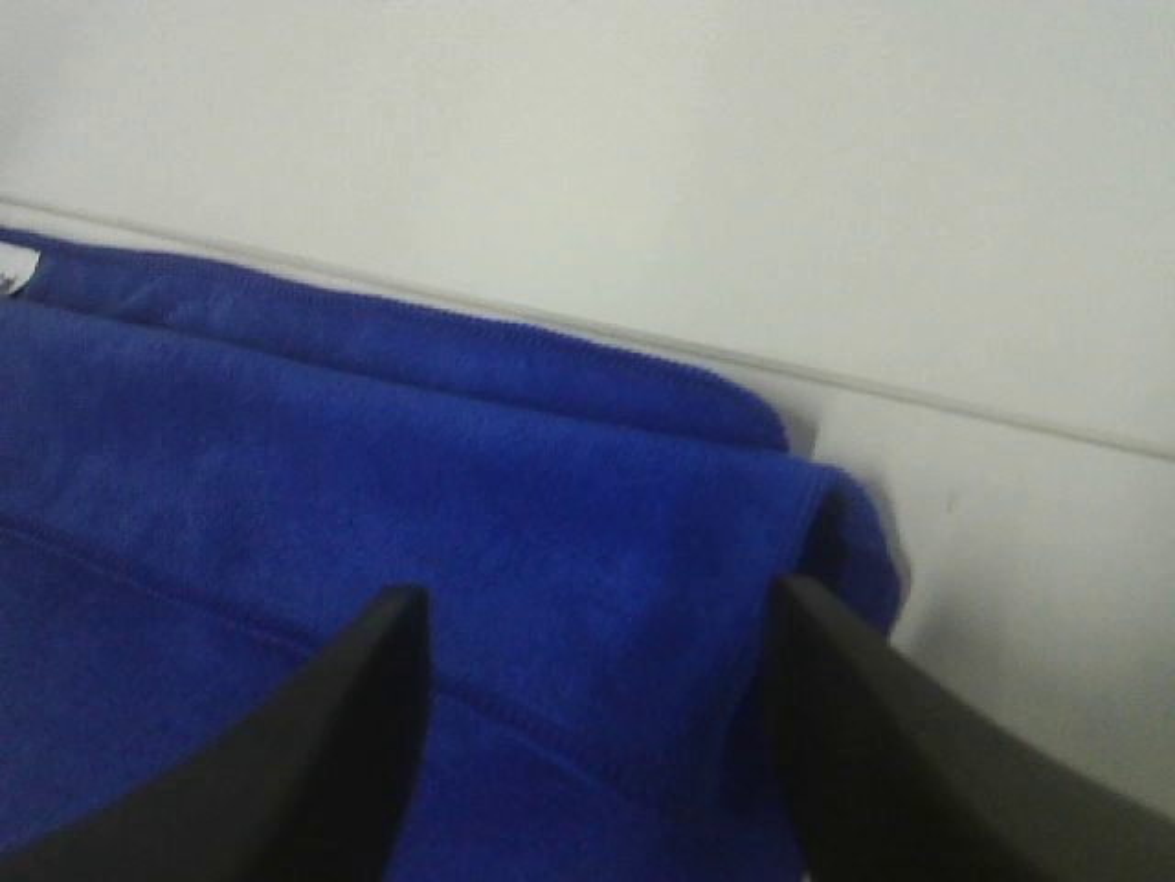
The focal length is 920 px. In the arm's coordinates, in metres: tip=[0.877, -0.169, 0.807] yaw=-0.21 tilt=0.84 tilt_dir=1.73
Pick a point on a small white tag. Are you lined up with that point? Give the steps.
Small white tag: pixel (19, 261)
Spot straight below the gripper: (694, 693)
Gap right in the image ≈ -0.221 m
Gap up in the image ≈ 0.143 m
Image right, in the arm's axes = (cos(yaw), sin(yaw)) = (cos(-0.21), sin(-0.21)) = (0.978, -0.208)
Image up, in the arm's axes = (-sin(yaw), cos(yaw)) = (0.208, 0.978)
Move = gap right × image right + gap up × image up = -0.221 × (0.978, -0.208) + 0.143 × (0.208, 0.978) = (-0.186, 0.186) m
New position = tip + move = (0.877, -0.169) + (-0.186, 0.186) = (0.691, 0.017) m
Length of the move = √((-0.186)² + 0.186²) = 0.263 m
Lined up (within 0.02 m)? 0.263 ≥ 0.02, so no
